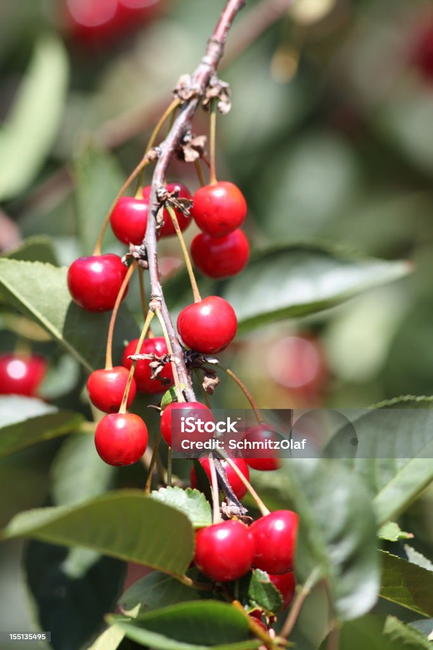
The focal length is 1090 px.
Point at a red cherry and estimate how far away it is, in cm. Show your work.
Location: (275, 541)
Edge pixels: (271, 572), (279, 510)
Size in pixels = √((279 − 271)² + (572 − 510)²) = 63 px
True size ≈ 1.8 cm
Distance = focal length × true size ÷ size in pixels = 1090 × 1.8 ÷ 63 = 31.1 cm
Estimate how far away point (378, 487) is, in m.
0.33
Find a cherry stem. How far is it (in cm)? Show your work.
Location: (114, 317)
Edge pixels: (105, 369), (133, 262)
Size in pixels = √((133 − 105)² + (369 − 262)²) = 111 px
True size ≈ 3.5 cm
Distance = focal length × true size ÷ size in pixels = 1090 × 3.5 ÷ 111 = 34.4 cm
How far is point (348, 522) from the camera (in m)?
0.29
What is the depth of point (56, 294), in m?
0.39
